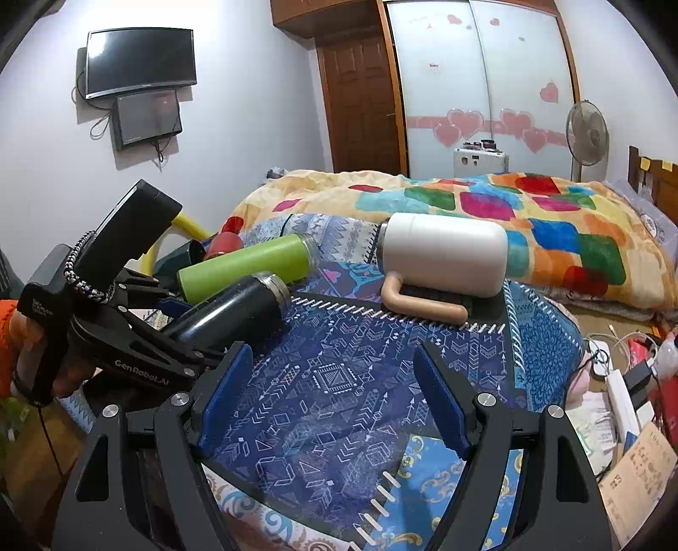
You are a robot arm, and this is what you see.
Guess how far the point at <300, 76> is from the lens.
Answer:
208.7cm.
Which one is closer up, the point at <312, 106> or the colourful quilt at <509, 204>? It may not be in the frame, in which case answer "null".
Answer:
The colourful quilt at <509, 204>.
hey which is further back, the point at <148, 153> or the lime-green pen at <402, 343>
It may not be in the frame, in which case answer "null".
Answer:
null
